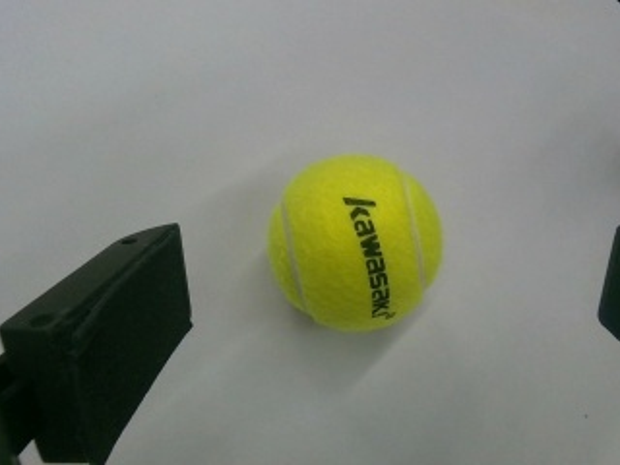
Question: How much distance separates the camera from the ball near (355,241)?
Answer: about 13.0 centimeters

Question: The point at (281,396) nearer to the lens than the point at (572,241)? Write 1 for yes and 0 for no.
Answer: 1

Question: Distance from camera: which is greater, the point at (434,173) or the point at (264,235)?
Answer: the point at (434,173)

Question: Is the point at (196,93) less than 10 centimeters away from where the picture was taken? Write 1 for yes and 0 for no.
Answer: 0

